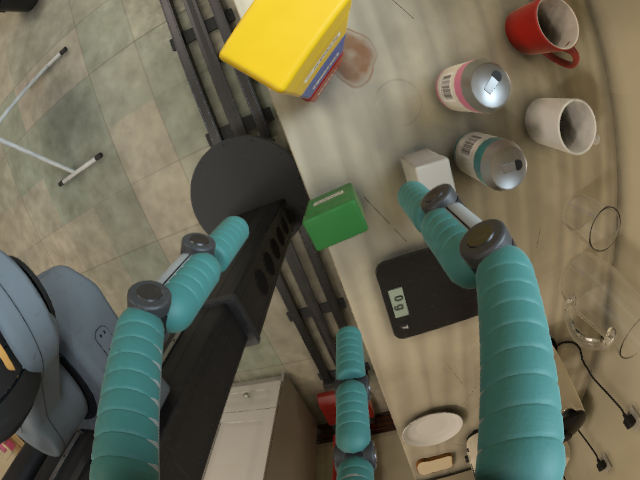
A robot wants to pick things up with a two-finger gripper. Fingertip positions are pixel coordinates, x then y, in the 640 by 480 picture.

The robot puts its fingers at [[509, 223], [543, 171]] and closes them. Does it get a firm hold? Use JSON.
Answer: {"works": false, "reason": "misses"}

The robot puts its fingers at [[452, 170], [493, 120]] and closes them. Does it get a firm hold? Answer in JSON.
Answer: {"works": false, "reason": "slips"}

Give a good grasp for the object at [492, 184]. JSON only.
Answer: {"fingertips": [[483, 193], [505, 130]]}

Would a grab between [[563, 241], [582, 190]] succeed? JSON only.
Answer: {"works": false, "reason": "misses"}

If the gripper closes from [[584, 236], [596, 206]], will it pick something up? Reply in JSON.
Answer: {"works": false, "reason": "too_narrow"}

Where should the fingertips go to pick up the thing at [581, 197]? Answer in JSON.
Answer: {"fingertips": [[583, 245], [605, 199]]}

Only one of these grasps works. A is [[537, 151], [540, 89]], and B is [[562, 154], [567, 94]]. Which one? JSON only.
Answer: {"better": "B", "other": "slips"}

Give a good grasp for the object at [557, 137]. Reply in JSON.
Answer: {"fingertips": [[562, 154], [566, 94]]}

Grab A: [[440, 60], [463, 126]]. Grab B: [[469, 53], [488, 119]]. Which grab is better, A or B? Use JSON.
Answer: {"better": "B", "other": "slips"}

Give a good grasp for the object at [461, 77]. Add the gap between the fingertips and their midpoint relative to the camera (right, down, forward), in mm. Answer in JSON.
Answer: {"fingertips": [[471, 52], [482, 121]], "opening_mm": 86, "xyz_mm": [189, -184, 328]}

